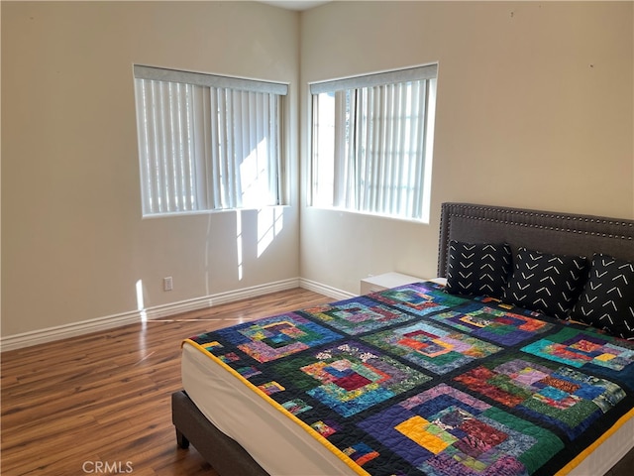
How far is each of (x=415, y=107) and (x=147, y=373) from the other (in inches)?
117

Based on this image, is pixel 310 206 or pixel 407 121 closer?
pixel 407 121

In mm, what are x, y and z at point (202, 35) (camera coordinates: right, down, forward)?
(-1045, -1850, 4102)

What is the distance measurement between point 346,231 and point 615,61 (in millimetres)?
2629

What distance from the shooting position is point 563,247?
2.87m

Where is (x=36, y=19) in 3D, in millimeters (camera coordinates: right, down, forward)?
(-2057, -1600, 3291)

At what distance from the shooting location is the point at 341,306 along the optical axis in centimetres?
286

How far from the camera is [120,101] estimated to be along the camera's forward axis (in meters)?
3.73

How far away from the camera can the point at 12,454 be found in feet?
7.50

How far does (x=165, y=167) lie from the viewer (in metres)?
4.13

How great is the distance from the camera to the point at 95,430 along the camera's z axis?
2.49 m

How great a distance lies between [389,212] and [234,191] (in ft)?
5.25

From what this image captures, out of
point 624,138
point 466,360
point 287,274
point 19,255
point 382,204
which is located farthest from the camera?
point 287,274

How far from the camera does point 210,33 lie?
4.15 m

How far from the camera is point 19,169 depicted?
335 cm

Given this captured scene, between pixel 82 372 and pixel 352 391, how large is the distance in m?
2.23

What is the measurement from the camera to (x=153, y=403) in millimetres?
2766

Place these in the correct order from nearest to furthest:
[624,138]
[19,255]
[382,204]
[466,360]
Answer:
[466,360], [624,138], [19,255], [382,204]

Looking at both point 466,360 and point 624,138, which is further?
point 624,138

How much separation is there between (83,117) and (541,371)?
3.63 metres

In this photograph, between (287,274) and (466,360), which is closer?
(466,360)

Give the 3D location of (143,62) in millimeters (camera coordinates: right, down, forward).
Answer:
(-1473, -1482, 3807)

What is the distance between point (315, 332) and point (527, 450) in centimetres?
120
